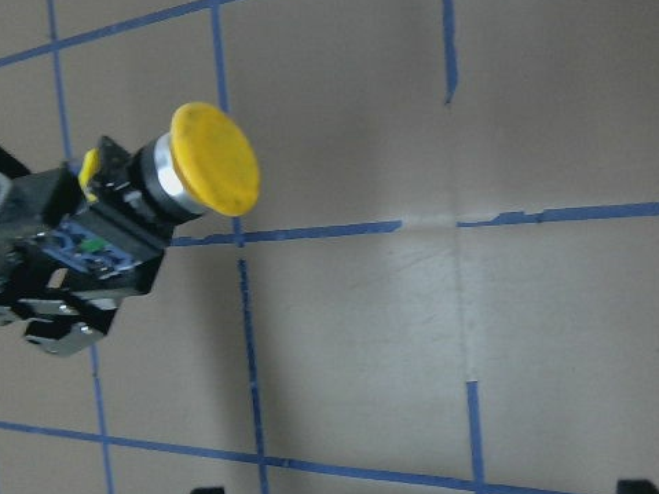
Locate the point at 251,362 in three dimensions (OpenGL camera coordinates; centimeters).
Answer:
(-8.2, -12.2, -67.8)

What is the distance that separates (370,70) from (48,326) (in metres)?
0.368

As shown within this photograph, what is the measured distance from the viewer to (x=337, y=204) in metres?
0.610

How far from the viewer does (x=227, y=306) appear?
688mm

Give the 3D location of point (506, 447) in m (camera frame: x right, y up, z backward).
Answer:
(0.154, -0.175, -0.544)

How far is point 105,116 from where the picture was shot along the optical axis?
0.753 m

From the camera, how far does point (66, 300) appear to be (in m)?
0.311

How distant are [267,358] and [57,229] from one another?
0.409 m

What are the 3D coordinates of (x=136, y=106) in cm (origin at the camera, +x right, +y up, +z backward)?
(-21.2, 15.5, -72.7)

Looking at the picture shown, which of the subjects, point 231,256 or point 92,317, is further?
point 231,256

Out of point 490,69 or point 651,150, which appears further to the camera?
point 490,69

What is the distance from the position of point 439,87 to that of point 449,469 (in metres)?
0.342

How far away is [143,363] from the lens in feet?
2.492

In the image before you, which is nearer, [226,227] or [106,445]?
[226,227]

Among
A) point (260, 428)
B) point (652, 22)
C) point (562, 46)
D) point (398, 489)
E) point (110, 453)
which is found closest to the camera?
point (652, 22)

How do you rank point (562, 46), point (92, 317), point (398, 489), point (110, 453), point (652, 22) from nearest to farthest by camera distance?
point (92, 317)
point (652, 22)
point (562, 46)
point (398, 489)
point (110, 453)

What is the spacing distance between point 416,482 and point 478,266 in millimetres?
215

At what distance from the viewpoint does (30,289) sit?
1.001 feet

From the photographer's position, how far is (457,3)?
21.10 inches

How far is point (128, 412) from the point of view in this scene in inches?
30.74

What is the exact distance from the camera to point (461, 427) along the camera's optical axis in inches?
22.19

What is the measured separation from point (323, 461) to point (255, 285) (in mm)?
192

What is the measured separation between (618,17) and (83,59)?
0.578 meters
